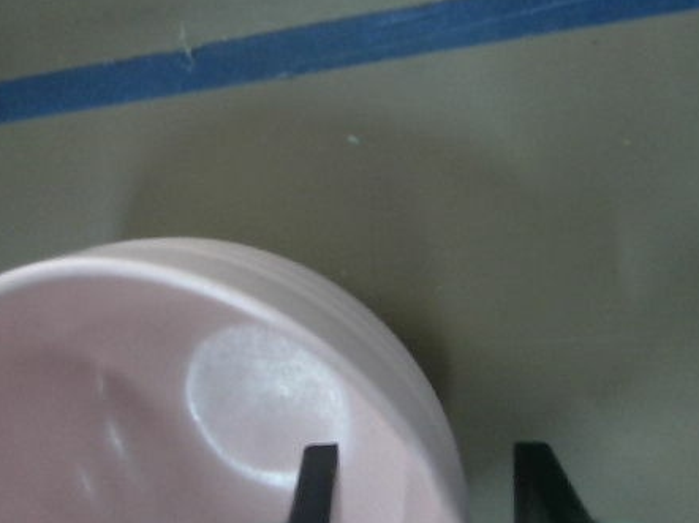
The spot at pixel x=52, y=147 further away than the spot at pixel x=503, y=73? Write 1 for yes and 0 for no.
1
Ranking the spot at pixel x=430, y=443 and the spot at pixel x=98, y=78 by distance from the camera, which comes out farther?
The spot at pixel x=98, y=78
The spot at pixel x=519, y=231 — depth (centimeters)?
15.7 centimeters
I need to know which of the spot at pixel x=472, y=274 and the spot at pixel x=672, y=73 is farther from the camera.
The spot at pixel x=472, y=274
